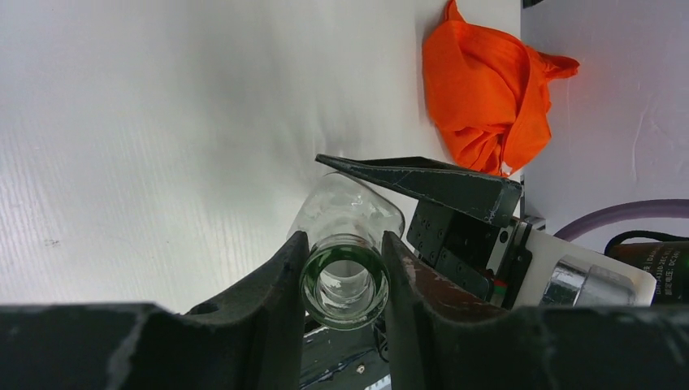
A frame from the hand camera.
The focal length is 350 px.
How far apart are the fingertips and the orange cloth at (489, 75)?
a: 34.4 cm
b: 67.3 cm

a

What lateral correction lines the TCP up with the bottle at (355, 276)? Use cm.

Right: 0.4 cm.

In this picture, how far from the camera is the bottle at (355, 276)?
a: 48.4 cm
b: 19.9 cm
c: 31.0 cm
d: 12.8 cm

d

